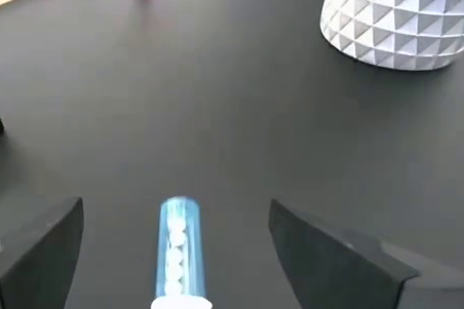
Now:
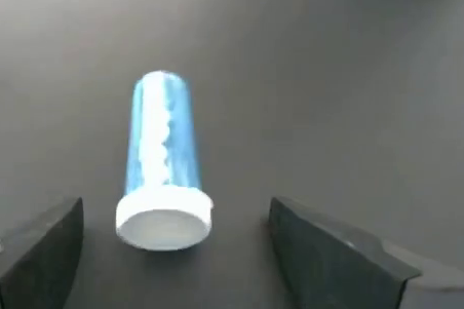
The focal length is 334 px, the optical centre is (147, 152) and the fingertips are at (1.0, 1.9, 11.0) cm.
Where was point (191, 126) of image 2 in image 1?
[200, 244]
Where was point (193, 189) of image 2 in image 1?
[200, 298]
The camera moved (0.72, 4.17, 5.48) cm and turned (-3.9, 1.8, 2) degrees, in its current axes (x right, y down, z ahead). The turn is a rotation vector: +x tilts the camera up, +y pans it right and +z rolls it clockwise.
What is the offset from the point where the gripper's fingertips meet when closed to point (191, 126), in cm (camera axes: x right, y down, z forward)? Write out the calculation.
Same point in image 1: (200, 244)
Lens distortion: small
With the camera's turn undone = (200, 244) rotated by (3.9, -1.8, -2) degrees = (191, 218)
Shift in y = 218 - 126 = 92 px
Pixels from centre = 218 - 152 = 66 px
Depth = (focal length · move down - pixels from centre · move ahead) / shift = (334 · 4.17 - 66 · 5.48) / 92 = (1392.78 - 361.68) / 92 = 1031.1 / 92 = 11.2 cm
Right of the camera = (x - centre x) · depth / focal length = (191 - 147) · 11.2 / 334 = 1.5 cm
Down from the camera = (y - centre y) · depth / focal length = (126 - 152) · 11.2 / 334 = -0.9 cm
From the fingertips = (right, down, depth) - fingertips = (1.5, -0.9, 11.2) - (1.0, 1.9, 11.0) = (0.5, -2.8, 0.2) cm
Between the fingers? no
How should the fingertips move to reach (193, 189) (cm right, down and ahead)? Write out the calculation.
Same point in image 1: (200, 298)
Lens distortion: small
With the camera's turn undone = (200, 298) rotated by (3.9, -1.8, -2) degrees = (193, 269)
Shift in y = 269 - 189 = 80 px
Pixels from centre = 269 - 152 = 117 px
Depth = (focal length · move down - pixels from centre · move ahead) / shift = (334 · 4.17 - 117 · 5.48) / 80 = (1392.78 - 641.16) / 80 = 751.62 / 80 = 9.4 cm
Right of the camera = (x - centre x) · depth / focal length = (193 - 147) · 9.4 / 334 = 1.3 cm
Down from the camera = (y - centre y) · depth / focal length = (189 - 152) · 9.4 / 334 = 1.0 cm
From the fingertips = (right, down, depth) - fingertips = (1.3, 1.0, 9.4) - (1.0, 1.9, 11.0) = (0.3, -0.9, -1.6) cm
Between the fingers? maybe
